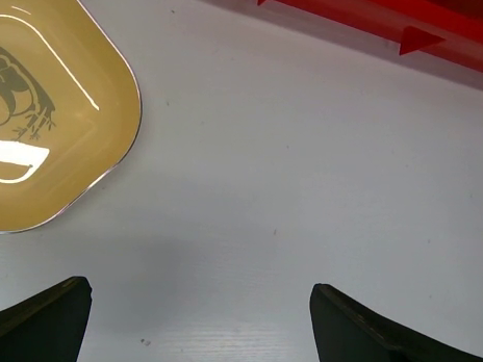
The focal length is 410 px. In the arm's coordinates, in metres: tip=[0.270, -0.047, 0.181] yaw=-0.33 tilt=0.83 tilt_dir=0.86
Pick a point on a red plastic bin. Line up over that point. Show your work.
Red plastic bin: at (454, 25)
Where the gripper would land: (120, 237)
Offset right in the image ≈ 0.229 m
Offset up in the image ≈ 0.157 m
Image right, in the arm's axes = (cos(yaw), sin(yaw)) = (cos(-0.33), sin(-0.33)) = (0.946, -0.324)
Image up, in the arm's axes = (-sin(yaw), cos(yaw)) = (0.324, 0.946)
Move = offset right · image right + offset up · image up = 0.229 · (0.946, -0.324) + 0.157 · (0.324, 0.946) = (0.268, 0.074) m
Target = tip + move = (0.270, -0.047) + (0.268, 0.074) = (0.538, 0.027) m
Distance to move = √(0.268² + 0.074²) = 0.278 m
Lined up already (within 0.02 m)? 0.278 ≥ 0.02, so no
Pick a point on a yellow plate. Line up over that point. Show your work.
Yellow plate: at (11, 99)
Where the gripper would land: (120, 237)
Offset right in the image ≈ -0.070 m
Offset up in the image ≈ 0.092 m
Image right, in the arm's axes = (cos(yaw), sin(yaw)) = (cos(-0.33), sin(-0.33)) = (0.946, -0.324)
Image up, in the arm's axes = (-sin(yaw), cos(yaw)) = (0.324, 0.946)
Move = offset right · image right + offset up · image up = -0.070 · (0.946, -0.324) + 0.092 · (0.324, 0.946) = (-0.036, 0.110) m
Target = tip + move = (0.270, -0.047) + (-0.036, 0.110) = (0.234, 0.063) m
Distance to move = √((-0.036)² + 0.110²) = 0.116 m
Lined up already (within 0.02 m)? 0.116 ≥ 0.02, so no
